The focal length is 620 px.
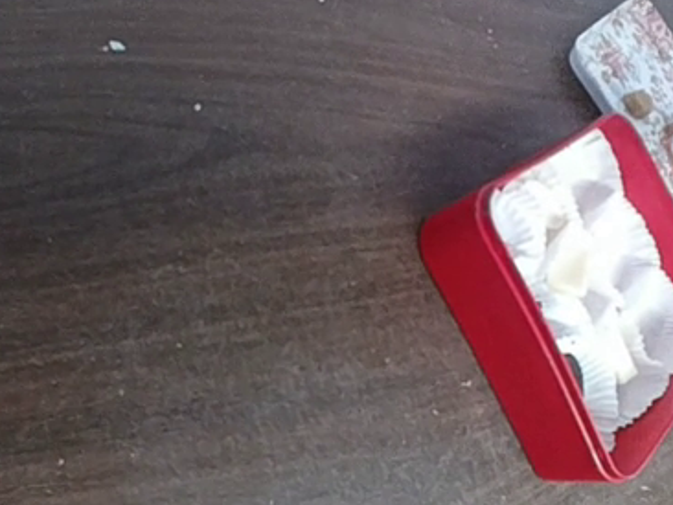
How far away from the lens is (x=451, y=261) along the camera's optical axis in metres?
0.329

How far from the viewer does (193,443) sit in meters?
0.261

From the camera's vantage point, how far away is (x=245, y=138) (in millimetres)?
317

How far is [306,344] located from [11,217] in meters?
0.152

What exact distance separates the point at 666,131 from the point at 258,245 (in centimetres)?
43.2

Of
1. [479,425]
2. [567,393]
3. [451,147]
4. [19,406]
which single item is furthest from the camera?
[451,147]

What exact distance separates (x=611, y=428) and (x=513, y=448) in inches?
2.81

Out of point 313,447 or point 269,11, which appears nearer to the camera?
point 313,447

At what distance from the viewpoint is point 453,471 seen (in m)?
0.320

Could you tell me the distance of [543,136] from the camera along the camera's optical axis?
0.435m

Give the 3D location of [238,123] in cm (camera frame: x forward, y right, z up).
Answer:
(31.8, -5.1, 6.8)

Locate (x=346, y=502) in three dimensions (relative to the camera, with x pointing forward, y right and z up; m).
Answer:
(0.287, 0.006, -0.122)

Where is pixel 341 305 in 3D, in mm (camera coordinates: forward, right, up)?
(315, 2, -27)

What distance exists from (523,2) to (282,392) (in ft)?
1.249

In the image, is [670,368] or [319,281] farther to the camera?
[670,368]

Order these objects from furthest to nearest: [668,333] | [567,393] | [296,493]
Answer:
[668,333]
[567,393]
[296,493]

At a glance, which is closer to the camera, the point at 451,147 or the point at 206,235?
the point at 206,235

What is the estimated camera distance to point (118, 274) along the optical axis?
26.7 cm

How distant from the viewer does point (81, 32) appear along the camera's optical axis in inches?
11.45

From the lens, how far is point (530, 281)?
1.162ft

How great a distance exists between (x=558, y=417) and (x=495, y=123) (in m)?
0.202

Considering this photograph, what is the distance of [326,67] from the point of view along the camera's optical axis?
357mm

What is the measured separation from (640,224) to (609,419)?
148 millimetres
